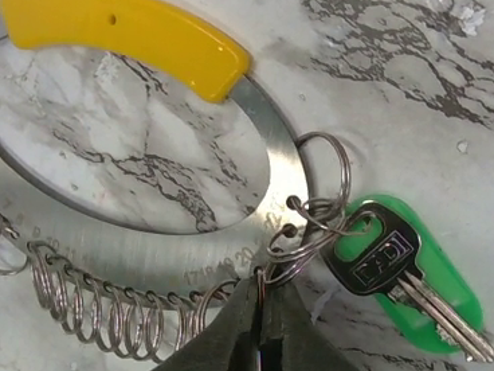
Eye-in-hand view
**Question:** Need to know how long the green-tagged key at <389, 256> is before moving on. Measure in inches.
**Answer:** 2.1

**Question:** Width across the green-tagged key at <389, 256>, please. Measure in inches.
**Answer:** 0.9

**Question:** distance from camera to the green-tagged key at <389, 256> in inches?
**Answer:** 5.4

